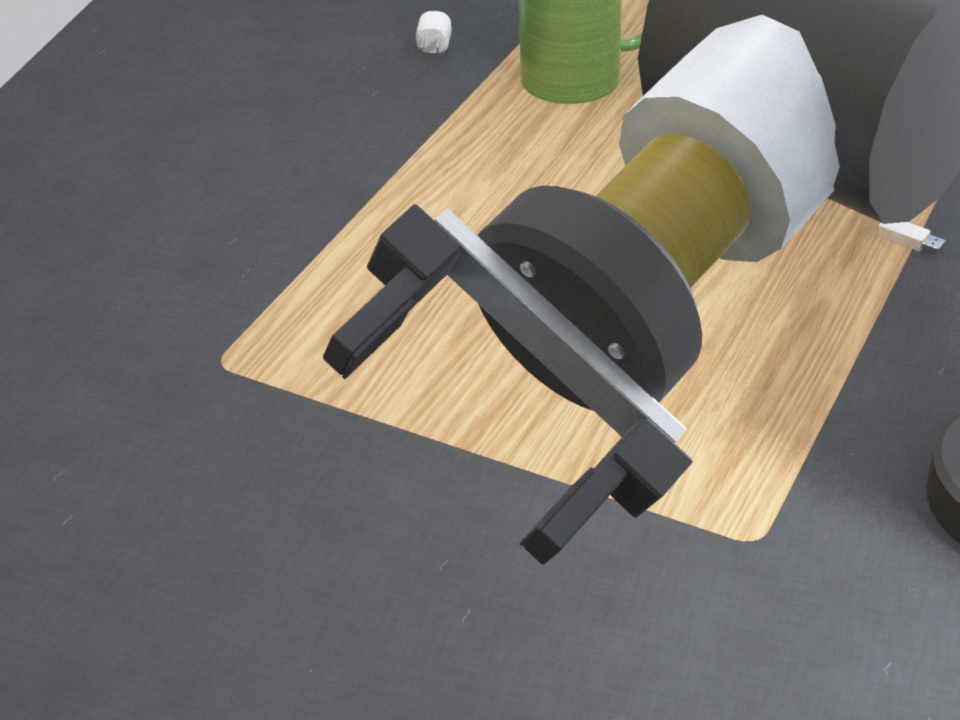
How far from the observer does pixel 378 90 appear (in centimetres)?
129.0

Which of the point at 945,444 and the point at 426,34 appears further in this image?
the point at 426,34

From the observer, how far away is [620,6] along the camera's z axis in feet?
4.067

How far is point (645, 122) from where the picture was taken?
1.653 ft

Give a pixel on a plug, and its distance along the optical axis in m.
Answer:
(911, 236), 1.104 m

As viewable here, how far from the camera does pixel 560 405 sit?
1000mm

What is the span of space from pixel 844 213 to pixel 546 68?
0.858ft

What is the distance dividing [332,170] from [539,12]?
19.7 centimetres

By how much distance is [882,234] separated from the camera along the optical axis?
3.668ft

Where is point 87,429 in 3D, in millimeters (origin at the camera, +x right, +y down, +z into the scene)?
(-241, 43, 997)

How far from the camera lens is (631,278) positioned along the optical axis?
444 mm

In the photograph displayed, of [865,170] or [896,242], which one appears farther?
[896,242]

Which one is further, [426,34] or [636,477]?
[426,34]

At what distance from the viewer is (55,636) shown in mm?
873

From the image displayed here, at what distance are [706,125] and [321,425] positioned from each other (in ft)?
1.790

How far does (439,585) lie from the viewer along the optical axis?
35.11 inches

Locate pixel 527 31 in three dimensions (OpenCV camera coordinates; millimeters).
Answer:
(36, -252, 1245)

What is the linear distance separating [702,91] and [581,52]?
0.767m
